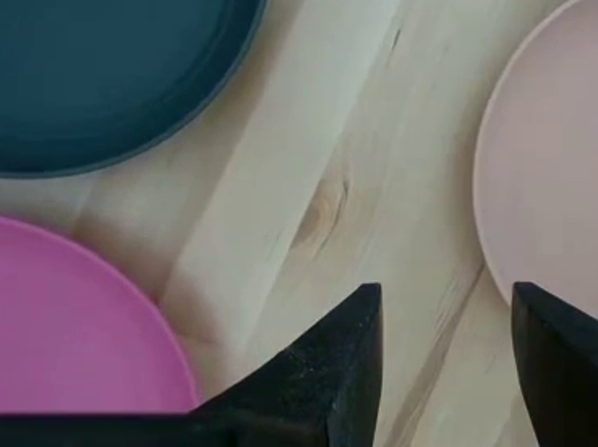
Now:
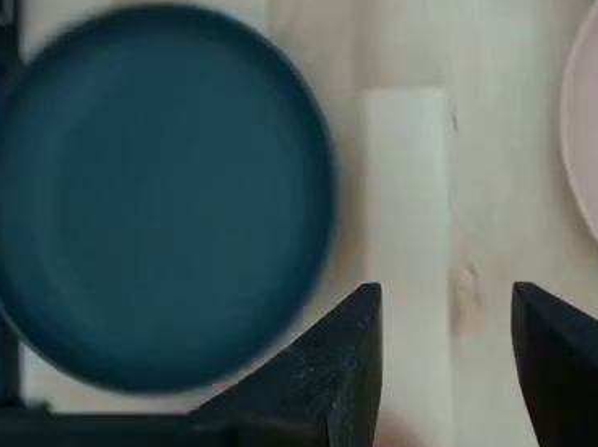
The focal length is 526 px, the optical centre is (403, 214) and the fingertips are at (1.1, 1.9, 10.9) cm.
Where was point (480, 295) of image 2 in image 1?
[340, 216]
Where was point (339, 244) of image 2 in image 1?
[225, 92]
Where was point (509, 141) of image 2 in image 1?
[438, 80]
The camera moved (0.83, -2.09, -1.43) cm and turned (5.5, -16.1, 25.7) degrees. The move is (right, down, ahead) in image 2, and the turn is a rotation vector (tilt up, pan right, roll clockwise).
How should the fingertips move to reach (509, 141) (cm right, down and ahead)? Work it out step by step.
In image 1: (438, 80)
Lens distortion: small
With the camera's turn undone = (438, 80) rotated by (-5.5, 16.1, -25.7) degrees = (532, 92)
Disparity in y = 92 - 141 = -49 px
Pixels from centre = 92 - 214 = -122 px
Depth = (focal length * move down - pixels from centre * move ahead) / disparity = (526 * (-2.09) - (-122) * (-1.43)) / (-49) = (-1099.34 - 174.46) / (-49) = -1273.8 / (-49) = 26.0 cm
Right of the camera = (x - centre x) * depth / focal length = (509 - 403) * 26.0 / 526 = 5.2 cm
Down from the camera = (y - centre y) * depth / focal length = (141 - 214) * 26.0 / 526 = -3.6 cm
From the fingertips = (right, down, depth) - fingertips = (5.2, -3.6, 26.0) - (1.1, 1.9, 10.9) = (4.1, -5.5, 15.1) cm
Between the fingers? no
